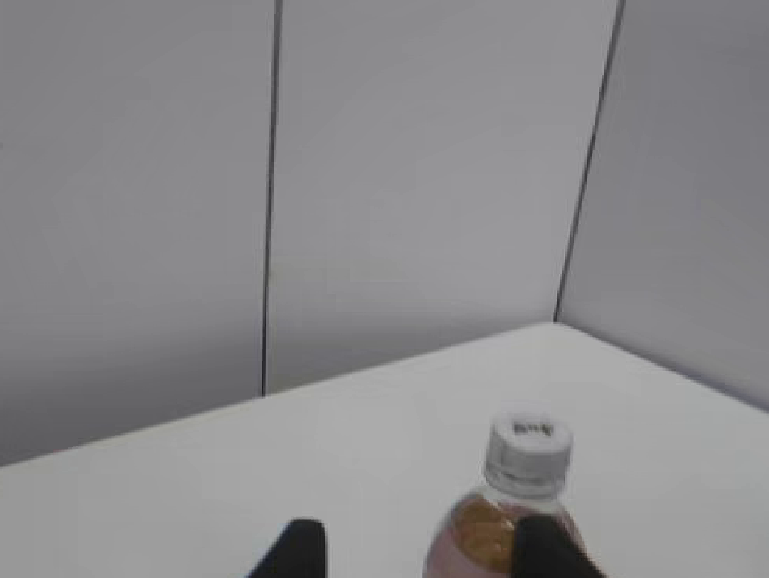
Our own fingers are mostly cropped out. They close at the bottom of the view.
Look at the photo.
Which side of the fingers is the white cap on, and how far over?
Right: 0.04 metres.
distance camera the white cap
Approximately 0.24 metres.
